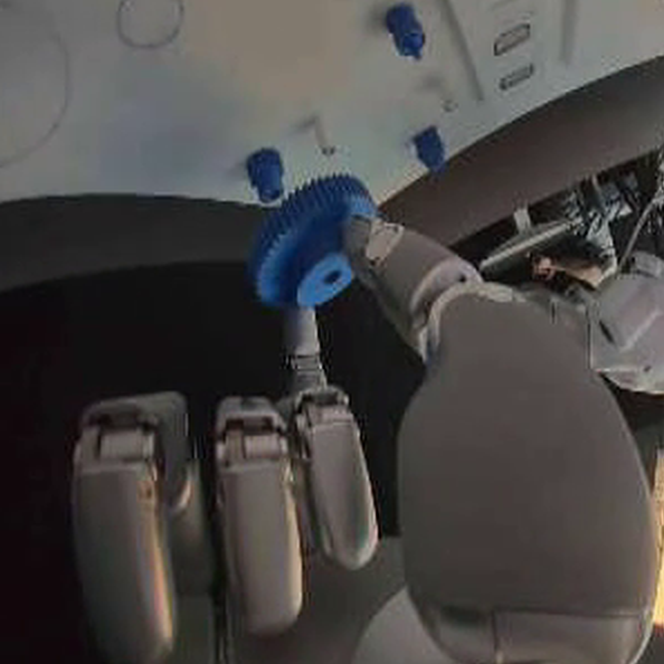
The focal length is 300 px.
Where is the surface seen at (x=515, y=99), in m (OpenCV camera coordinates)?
(0.134, -0.149, 0.180)

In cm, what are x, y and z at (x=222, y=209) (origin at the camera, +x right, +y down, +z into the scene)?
(-8.4, -7.4, 21.6)

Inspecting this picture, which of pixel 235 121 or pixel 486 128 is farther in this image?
pixel 486 128

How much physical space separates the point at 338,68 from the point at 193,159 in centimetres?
8.6

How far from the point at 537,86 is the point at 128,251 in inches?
12.63

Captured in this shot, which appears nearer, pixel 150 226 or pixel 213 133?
pixel 213 133

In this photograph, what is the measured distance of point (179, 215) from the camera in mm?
198

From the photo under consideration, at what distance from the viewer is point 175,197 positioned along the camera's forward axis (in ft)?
0.586

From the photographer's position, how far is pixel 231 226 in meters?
0.244

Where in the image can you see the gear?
[311,240]

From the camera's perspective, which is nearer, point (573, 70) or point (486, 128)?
point (573, 70)

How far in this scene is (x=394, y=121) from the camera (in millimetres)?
187

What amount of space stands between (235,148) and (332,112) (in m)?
0.057

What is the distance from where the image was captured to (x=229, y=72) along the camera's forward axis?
113 mm

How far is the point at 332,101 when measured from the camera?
0.153m

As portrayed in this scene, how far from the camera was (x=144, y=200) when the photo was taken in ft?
0.542

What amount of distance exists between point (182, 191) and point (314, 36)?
10.6 cm

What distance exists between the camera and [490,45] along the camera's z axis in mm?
126
